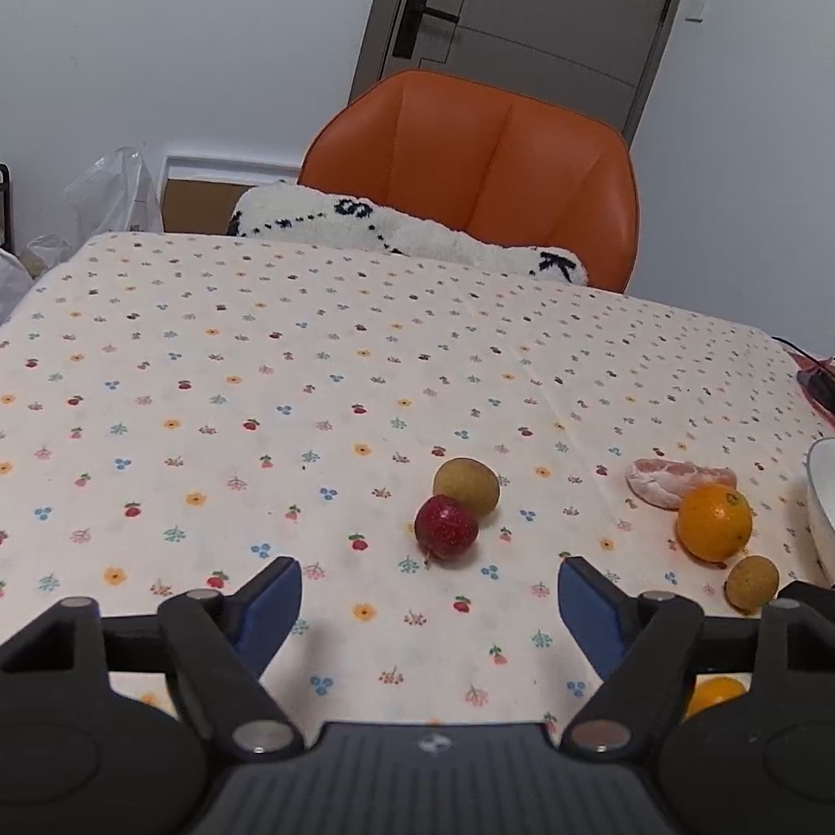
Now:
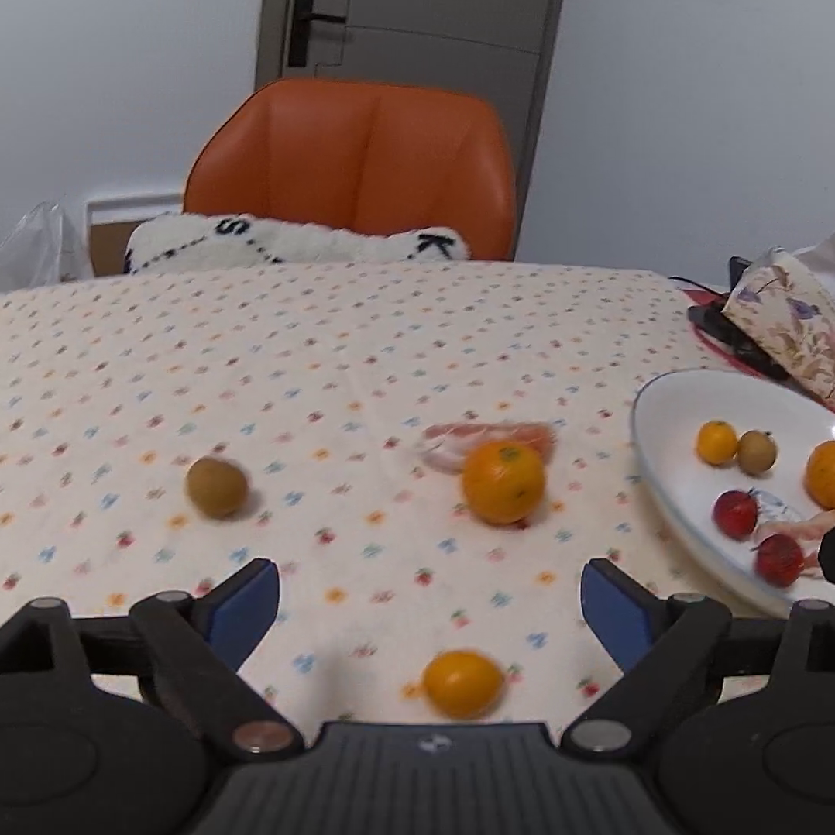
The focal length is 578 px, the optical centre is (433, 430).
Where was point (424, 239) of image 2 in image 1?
[545, 258]
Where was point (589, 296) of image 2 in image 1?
[718, 346]
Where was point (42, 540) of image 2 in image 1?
[249, 530]
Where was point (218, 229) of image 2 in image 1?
[338, 208]
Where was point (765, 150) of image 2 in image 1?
out of view
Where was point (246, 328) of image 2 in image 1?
[425, 323]
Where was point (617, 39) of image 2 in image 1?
[720, 88]
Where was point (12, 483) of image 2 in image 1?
[192, 454]
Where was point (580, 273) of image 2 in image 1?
[704, 321]
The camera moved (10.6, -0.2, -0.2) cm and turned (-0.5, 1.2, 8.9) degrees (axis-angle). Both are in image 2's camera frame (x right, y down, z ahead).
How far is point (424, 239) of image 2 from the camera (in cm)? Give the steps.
Match in image 1: (545, 258)
Lens distortion: too large to triangulate
Depth by eye ≈ 71.5 cm
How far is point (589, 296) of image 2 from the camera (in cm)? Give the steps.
Match in image 1: (718, 346)
Lens distortion: too large to triangulate
Depth by eye ≈ 51.7 cm
